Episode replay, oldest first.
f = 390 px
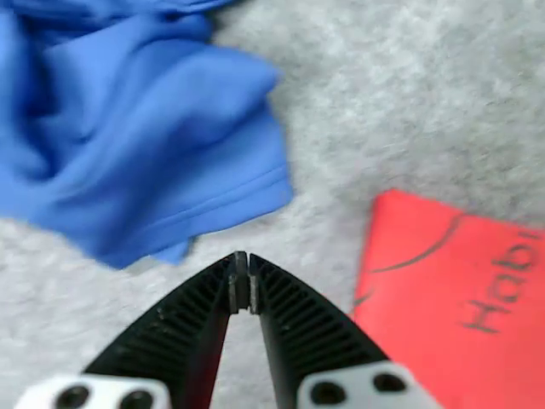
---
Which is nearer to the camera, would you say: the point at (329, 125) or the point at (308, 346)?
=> The point at (308, 346).
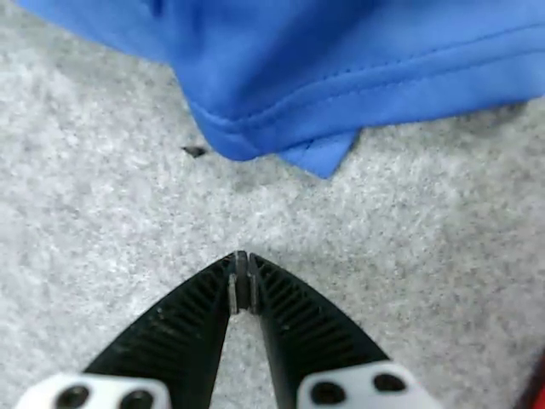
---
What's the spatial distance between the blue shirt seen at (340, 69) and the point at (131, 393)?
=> Roughly 82 mm.
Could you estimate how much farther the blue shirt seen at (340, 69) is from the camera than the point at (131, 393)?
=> Roughly 20 mm.
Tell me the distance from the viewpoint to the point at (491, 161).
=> Roughly 114 mm.
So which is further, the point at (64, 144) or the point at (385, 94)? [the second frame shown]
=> The point at (64, 144).
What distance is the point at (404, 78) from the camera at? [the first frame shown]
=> Roughly 170 mm.
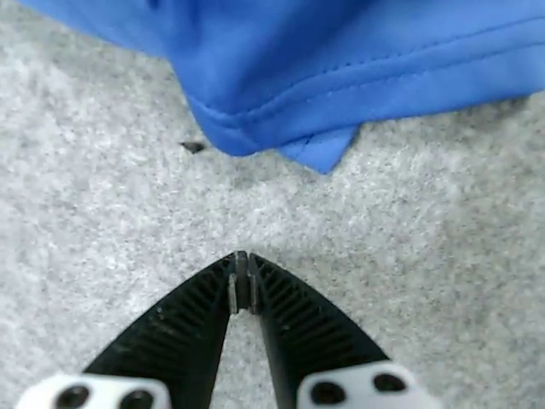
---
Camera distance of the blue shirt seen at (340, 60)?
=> Roughly 90 mm.
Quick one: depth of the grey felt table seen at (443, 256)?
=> Roughly 120 mm.
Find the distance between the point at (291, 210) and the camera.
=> Roughly 119 mm.
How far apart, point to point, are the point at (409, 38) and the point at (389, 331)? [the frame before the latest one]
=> Roughly 87 mm.
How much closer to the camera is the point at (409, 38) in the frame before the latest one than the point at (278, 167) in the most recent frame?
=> 27 mm.
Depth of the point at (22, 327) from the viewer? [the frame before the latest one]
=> Roughly 130 mm.
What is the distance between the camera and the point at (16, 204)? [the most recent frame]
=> Roughly 121 mm.
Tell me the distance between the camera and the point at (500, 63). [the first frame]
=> Roughly 169 mm.
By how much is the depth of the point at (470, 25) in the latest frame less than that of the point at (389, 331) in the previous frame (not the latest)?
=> 37 mm.
